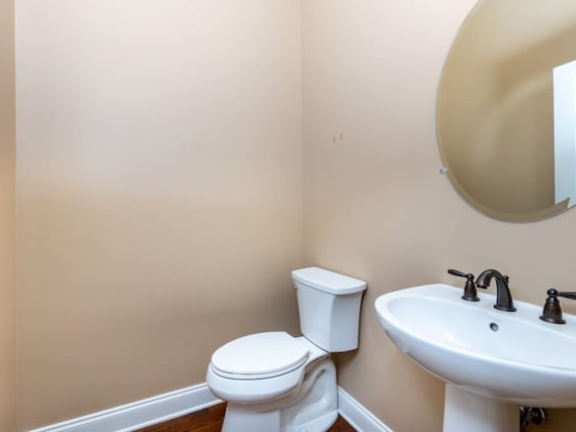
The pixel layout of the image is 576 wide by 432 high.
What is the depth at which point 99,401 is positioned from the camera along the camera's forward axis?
53.5 inches

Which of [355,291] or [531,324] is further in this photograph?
[355,291]

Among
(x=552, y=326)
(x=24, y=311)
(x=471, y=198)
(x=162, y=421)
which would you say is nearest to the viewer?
(x=552, y=326)

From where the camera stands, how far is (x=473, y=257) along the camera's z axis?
0.97m

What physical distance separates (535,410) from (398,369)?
478 millimetres

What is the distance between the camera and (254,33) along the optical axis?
1.69m

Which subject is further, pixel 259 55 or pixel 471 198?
pixel 259 55

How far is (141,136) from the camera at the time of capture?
4.64ft

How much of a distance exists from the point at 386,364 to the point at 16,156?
5.96ft

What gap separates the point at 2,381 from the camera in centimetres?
108

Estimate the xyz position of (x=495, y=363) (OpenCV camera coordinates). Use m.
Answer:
(0.38, 0.27, 0.56)

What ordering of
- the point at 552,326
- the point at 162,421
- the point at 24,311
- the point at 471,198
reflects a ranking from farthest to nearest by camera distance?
the point at 162,421
the point at 24,311
the point at 471,198
the point at 552,326

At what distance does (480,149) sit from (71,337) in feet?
6.01

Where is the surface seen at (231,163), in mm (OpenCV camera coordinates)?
(-323, -298, 1633)

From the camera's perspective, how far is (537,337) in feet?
2.39

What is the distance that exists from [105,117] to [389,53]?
1.32 metres

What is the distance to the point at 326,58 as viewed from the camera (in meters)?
1.63

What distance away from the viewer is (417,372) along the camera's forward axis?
115cm

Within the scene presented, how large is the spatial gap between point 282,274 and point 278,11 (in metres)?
1.61

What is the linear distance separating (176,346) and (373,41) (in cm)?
178

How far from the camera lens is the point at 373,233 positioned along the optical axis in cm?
134

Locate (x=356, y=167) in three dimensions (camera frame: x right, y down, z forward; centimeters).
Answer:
(33, -24, 143)
